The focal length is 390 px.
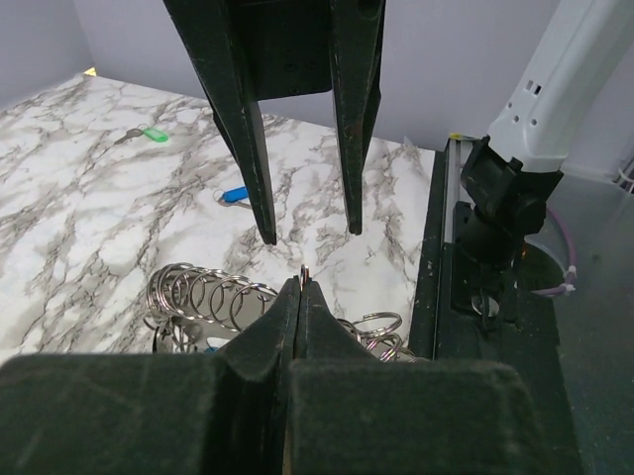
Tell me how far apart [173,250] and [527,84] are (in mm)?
399

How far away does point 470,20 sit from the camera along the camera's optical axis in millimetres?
585

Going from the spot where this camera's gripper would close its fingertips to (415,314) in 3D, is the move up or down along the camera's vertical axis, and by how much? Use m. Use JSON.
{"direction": "down", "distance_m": 0.059}

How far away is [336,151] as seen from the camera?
2.104ft

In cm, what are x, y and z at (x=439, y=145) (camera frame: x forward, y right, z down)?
(72.9, 22.6, -18.1)

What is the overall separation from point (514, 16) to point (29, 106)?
0.798 metres

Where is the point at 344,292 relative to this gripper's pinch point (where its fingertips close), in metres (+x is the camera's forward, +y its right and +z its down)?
(0.277, 0.033, 0.036)

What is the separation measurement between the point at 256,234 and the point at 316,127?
30.0 cm

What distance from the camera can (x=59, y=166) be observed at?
1.777ft

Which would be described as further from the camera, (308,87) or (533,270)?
(533,270)

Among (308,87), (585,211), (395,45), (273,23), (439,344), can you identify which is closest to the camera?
(273,23)

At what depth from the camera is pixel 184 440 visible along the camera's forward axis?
32 mm

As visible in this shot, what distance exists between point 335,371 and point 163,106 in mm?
769

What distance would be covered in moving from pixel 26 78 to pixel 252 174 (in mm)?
777

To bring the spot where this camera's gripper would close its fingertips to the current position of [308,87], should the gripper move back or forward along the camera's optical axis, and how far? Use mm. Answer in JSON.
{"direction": "forward", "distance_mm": 37}

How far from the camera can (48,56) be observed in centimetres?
70.9

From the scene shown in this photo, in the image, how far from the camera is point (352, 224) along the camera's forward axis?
154 millimetres

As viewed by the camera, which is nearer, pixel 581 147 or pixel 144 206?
pixel 144 206

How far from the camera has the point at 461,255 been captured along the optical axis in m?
0.477

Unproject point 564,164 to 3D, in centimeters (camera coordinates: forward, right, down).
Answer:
(66.5, 42.3, -13.4)

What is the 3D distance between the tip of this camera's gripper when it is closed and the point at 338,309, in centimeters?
26.6

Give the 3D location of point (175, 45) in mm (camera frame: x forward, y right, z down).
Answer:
(736, -275, -378)

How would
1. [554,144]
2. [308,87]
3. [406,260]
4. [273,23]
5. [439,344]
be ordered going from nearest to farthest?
[273,23]
[308,87]
[554,144]
[439,344]
[406,260]

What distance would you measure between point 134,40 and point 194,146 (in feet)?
1.071

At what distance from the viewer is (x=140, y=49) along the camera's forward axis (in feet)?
2.494

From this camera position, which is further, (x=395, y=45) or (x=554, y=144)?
(x=395, y=45)

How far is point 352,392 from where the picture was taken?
0.032 metres
